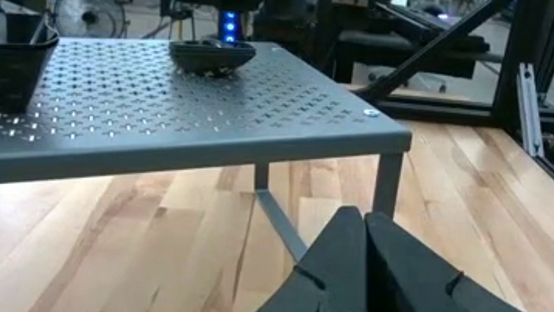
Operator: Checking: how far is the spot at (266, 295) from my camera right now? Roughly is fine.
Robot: 15 inches
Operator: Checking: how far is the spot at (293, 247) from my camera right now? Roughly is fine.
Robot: 17 inches
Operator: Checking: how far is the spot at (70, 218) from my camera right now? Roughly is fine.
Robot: 18 inches
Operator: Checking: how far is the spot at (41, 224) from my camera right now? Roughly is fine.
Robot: 18 inches
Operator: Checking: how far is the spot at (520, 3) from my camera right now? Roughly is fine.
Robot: 30 inches
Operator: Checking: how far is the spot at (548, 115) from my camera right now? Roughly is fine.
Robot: 33 inches
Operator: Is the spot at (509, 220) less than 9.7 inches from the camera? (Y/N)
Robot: N
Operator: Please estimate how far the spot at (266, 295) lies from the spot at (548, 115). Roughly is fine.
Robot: 27 inches
